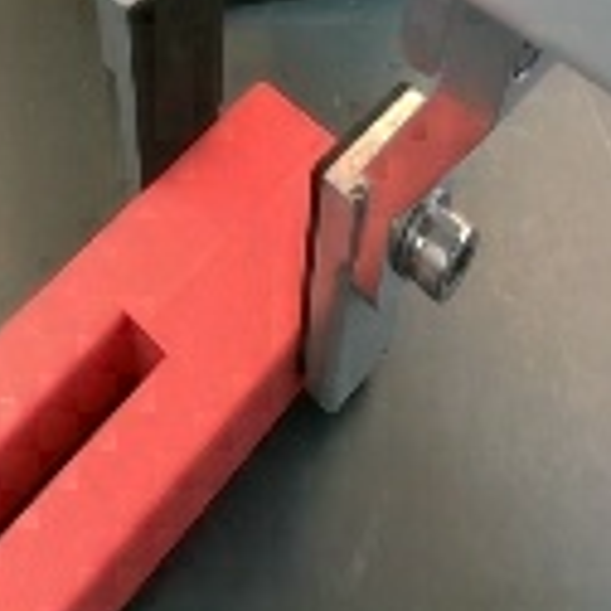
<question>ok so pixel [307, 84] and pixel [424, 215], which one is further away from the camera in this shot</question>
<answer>pixel [307, 84]</answer>
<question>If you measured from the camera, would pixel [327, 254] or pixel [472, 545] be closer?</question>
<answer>pixel [327, 254]</answer>
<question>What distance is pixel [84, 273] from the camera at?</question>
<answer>13.2 cm</answer>
